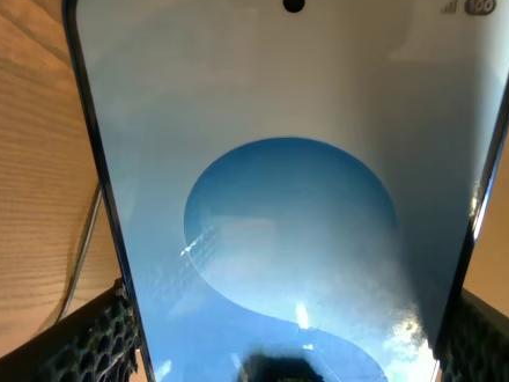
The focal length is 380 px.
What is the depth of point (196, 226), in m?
0.079
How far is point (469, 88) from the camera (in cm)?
6.5
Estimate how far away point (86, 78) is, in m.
0.068
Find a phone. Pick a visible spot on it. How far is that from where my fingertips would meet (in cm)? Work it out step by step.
Where the fingertips would meet: pixel (288, 307), depth ≈ 9.5 cm
Phone: pixel (297, 88), depth ≈ 6.8 cm
Ahead = object depth − fingertip depth = 6.8 − 9.5 = -2.7 cm
Right of the fingertips ≈ 0.2 cm
Down from the fingertips ≈ -4.9 cm
Straight-line distance = √(ahead² + right² + down²) = √((-2.7)² + 0.2² + (-4.9)²) = 5.6 cm
